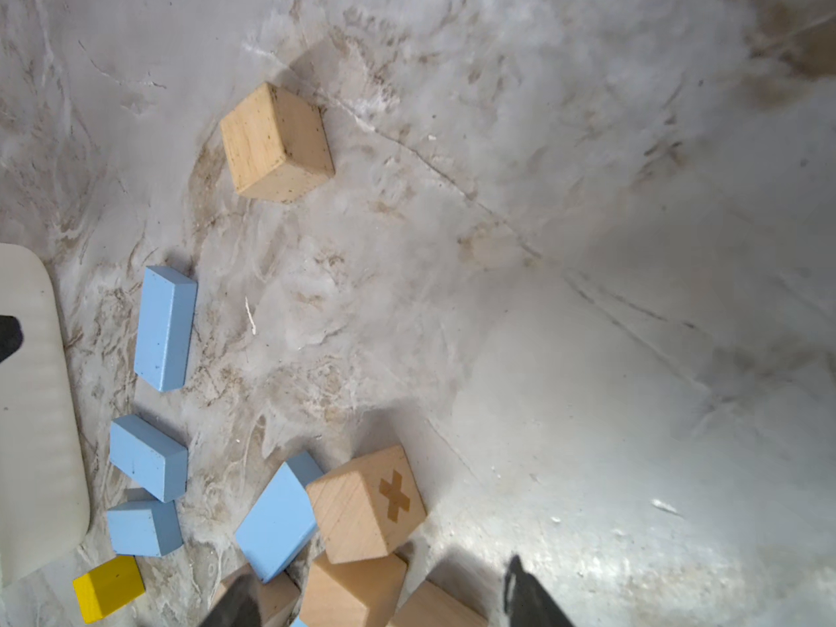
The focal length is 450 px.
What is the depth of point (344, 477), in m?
0.163
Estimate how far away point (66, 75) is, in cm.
29.7
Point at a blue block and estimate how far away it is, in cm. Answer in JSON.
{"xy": [149, 455], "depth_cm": 26.4}
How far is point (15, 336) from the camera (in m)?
0.217
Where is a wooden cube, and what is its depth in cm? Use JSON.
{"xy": [273, 127], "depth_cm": 16.3}
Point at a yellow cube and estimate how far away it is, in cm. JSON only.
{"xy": [105, 588], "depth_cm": 29.8}
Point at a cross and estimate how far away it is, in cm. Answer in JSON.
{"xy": [392, 491], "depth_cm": 16.8}
